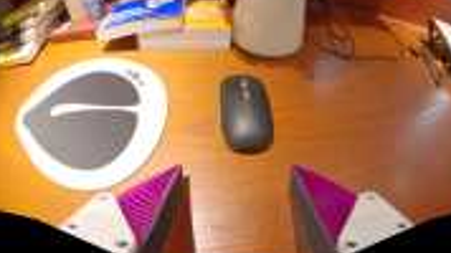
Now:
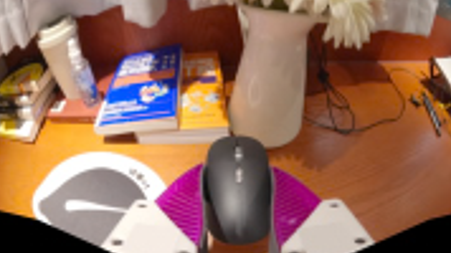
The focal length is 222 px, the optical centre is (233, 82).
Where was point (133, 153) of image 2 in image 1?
[132, 57]
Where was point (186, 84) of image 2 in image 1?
[191, 0]
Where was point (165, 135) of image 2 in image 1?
[168, 38]
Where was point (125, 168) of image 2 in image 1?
[122, 69]
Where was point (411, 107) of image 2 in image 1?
[411, 56]
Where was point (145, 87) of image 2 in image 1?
out of view
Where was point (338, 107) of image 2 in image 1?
[338, 38]
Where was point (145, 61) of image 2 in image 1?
out of view
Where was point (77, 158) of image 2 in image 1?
[74, 66]
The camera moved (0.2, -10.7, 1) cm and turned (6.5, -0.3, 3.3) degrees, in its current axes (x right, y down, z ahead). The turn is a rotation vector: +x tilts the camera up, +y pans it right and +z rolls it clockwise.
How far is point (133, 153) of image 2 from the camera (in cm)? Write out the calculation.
In image 1: (132, 57)
Lens distortion: too large to triangulate
Depth by eye ≈ 32.0 cm
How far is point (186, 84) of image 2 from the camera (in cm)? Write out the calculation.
In image 1: (191, 0)
Lens distortion: too large to triangulate
Depth by eye ≈ 39.8 cm
